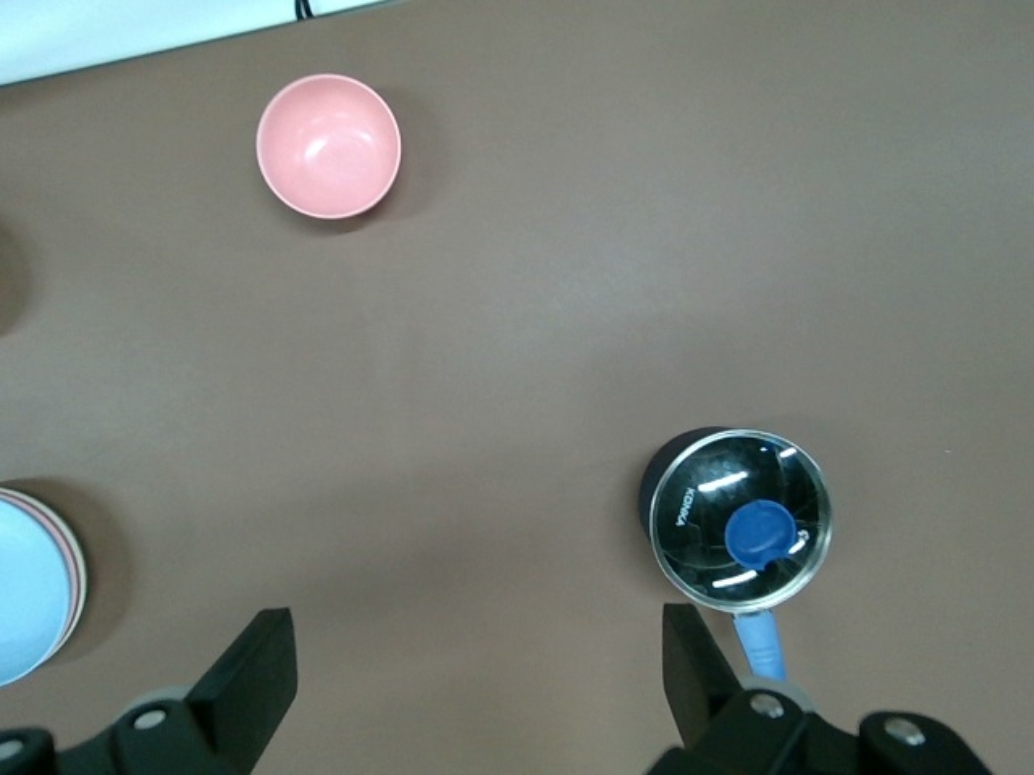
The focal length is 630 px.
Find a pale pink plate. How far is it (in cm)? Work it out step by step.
Location: (328, 144)
Edge pixels: (257, 146), (399, 146)
Span in the image = 399 - 257 = 142 px
Real span: about 13.6 cm
Depth = focal length * real span / span in the image = 630 * 13.6 / 142 = 60.3 cm
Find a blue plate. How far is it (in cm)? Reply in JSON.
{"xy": [34, 572], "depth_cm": 61.7}
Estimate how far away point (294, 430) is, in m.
0.653
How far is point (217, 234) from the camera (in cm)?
64.6
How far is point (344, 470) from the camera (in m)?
0.654
